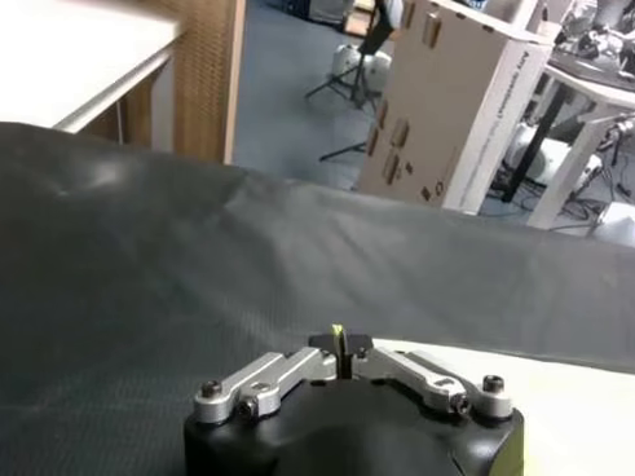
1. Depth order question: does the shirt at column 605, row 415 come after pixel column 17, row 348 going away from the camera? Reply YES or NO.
YES.
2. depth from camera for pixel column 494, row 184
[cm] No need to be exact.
Approximately 241 cm.
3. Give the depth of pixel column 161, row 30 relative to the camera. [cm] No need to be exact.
Approximately 71 cm.
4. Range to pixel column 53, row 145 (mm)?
Approximately 321 mm.
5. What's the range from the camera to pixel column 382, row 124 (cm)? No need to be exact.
Approximately 158 cm.
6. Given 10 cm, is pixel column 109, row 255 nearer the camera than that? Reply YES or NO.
NO.
